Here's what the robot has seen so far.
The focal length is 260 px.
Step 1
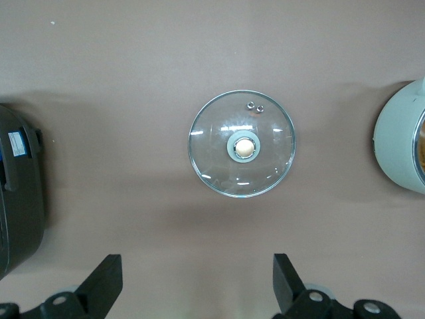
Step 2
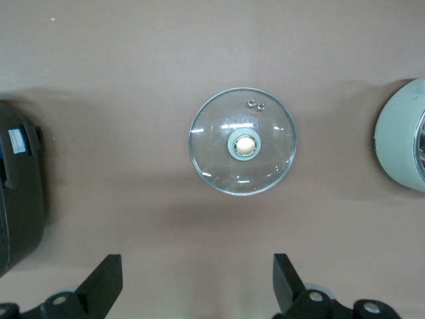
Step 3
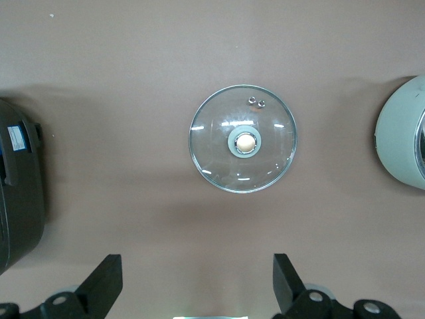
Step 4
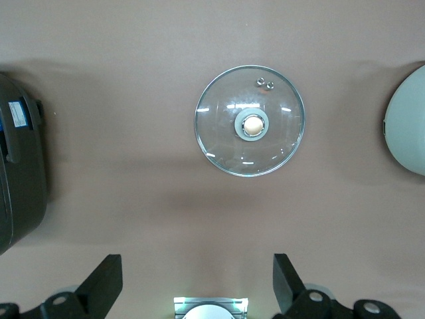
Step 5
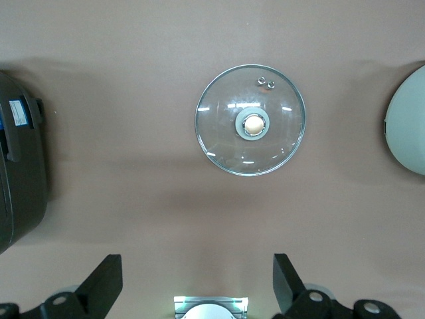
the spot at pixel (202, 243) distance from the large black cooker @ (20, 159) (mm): 414
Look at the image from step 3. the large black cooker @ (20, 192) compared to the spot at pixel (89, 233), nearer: large black cooker @ (20, 192)
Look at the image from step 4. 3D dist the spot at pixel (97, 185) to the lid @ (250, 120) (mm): 375
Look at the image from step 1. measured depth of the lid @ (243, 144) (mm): 535
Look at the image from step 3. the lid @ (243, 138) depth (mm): 535
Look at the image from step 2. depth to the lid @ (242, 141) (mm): 536
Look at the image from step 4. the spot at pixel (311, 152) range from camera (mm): 578
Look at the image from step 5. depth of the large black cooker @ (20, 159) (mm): 458
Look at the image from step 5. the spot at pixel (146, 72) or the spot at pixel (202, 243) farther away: spot at pixel (202, 243)
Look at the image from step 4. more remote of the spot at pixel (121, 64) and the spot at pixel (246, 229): spot at pixel (246, 229)
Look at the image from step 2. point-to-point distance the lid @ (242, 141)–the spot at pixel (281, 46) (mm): 216
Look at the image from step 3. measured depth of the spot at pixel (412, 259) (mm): 636
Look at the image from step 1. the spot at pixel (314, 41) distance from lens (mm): 536
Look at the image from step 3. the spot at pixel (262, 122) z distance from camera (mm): 564
